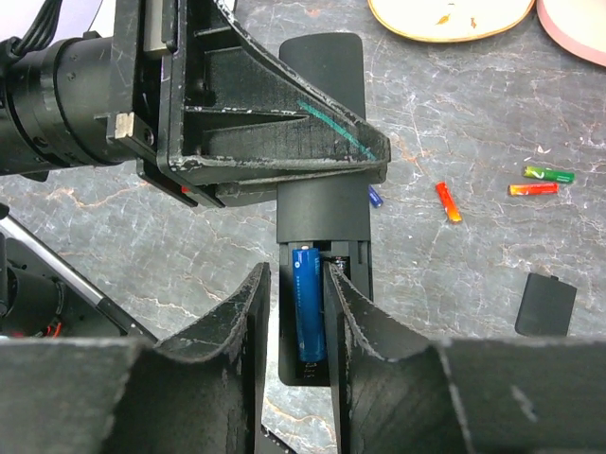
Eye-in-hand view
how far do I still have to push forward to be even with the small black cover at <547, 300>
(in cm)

7.0 centimetres.

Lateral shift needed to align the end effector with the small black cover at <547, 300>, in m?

0.218 metres right, more or less.

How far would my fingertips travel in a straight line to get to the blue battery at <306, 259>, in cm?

1.1 centimetres in a straight line.

